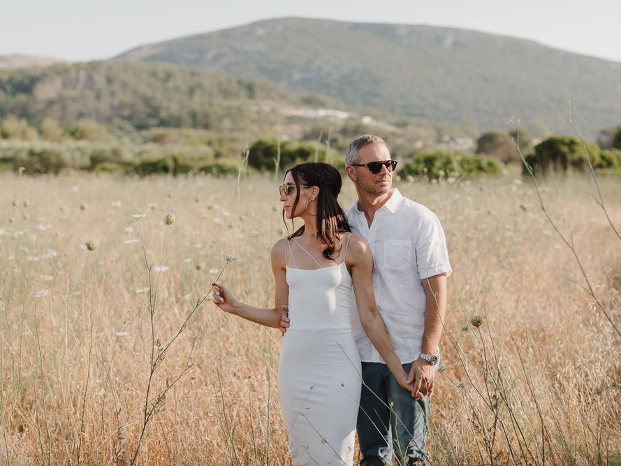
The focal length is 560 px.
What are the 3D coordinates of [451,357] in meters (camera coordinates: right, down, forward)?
(0.98, 0.86, 3.90)

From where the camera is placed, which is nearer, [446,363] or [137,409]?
[137,409]

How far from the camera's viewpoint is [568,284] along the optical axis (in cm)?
489

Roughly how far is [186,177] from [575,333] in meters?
12.5

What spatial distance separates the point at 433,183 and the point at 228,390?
5471mm

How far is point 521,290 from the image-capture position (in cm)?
479

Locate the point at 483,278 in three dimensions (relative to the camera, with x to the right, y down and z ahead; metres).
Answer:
(1.35, 0.36, 4.39)

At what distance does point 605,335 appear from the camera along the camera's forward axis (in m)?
3.53

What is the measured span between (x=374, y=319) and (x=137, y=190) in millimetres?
8963

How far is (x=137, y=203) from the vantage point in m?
8.79

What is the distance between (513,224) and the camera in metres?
6.47

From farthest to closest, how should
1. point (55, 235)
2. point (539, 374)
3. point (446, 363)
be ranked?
point (55, 235) → point (446, 363) → point (539, 374)

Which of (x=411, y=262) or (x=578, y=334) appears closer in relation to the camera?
(x=411, y=262)

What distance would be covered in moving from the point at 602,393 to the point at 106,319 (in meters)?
2.81

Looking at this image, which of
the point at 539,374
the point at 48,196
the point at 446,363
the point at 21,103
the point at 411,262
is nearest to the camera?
the point at 411,262

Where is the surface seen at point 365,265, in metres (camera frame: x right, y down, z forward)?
(0.24, 0.14, 2.44)

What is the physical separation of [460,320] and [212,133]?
5080 cm

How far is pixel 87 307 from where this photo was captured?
12.4ft

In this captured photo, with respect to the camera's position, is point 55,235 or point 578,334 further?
point 55,235

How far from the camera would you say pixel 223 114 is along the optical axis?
2750 inches

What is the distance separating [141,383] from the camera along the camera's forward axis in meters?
3.08

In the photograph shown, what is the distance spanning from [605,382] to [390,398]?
105 centimetres

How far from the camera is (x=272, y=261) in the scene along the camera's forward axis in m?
2.55
